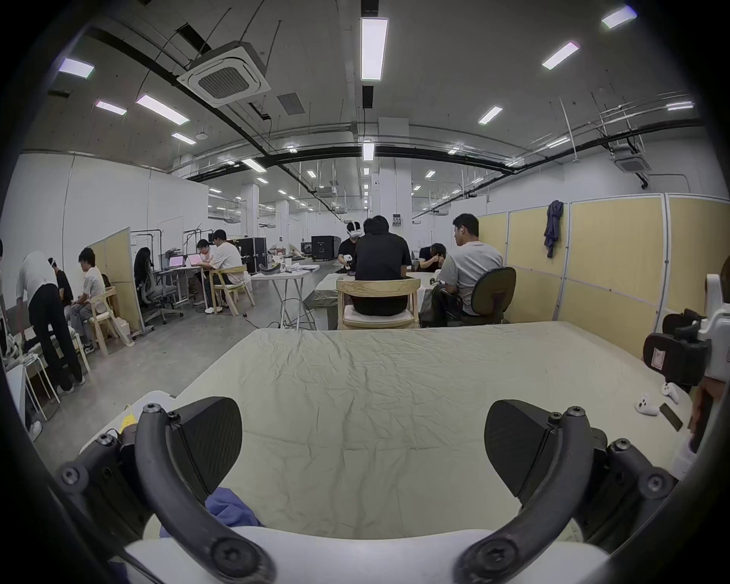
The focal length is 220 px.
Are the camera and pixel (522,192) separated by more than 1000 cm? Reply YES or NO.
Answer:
NO
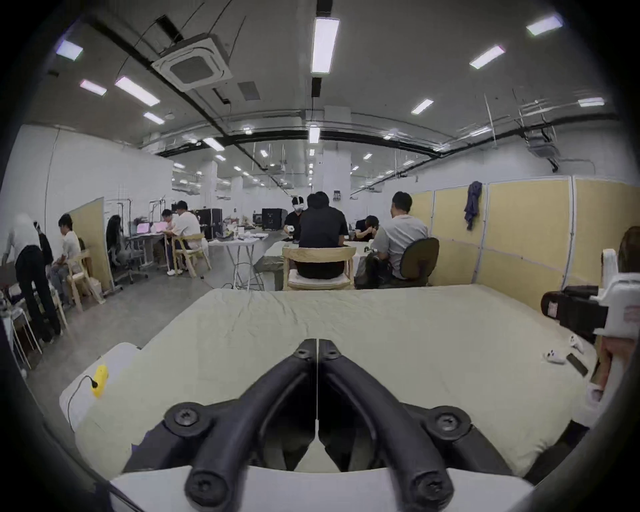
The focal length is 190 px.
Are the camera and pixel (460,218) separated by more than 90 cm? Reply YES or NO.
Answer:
YES
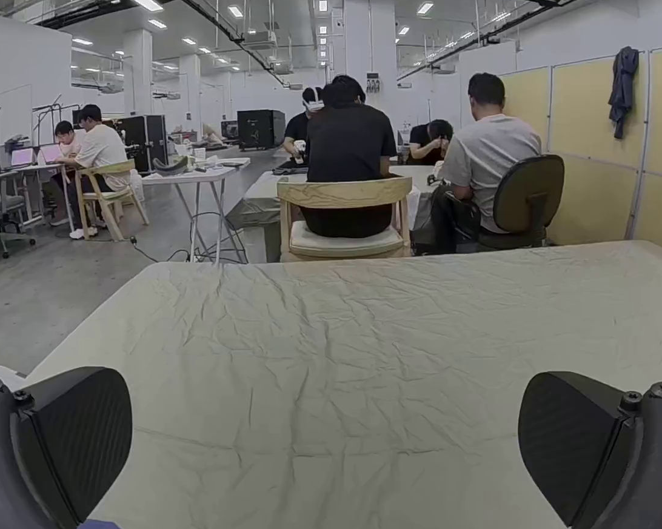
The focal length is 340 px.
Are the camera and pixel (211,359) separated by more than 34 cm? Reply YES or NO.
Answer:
YES
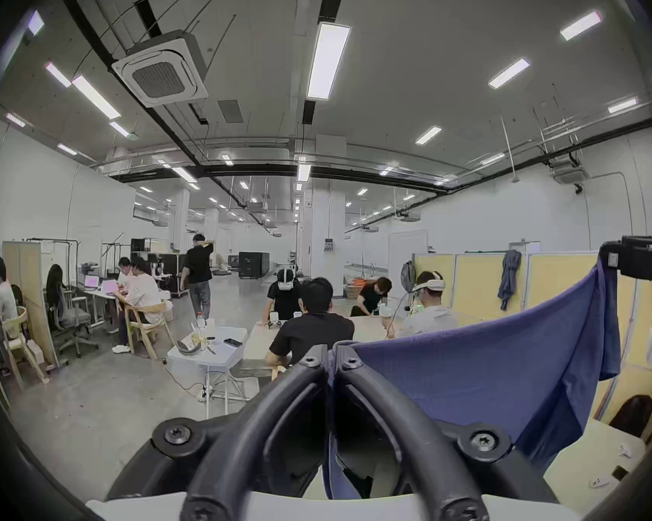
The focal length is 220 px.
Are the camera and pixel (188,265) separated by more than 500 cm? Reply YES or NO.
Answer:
NO
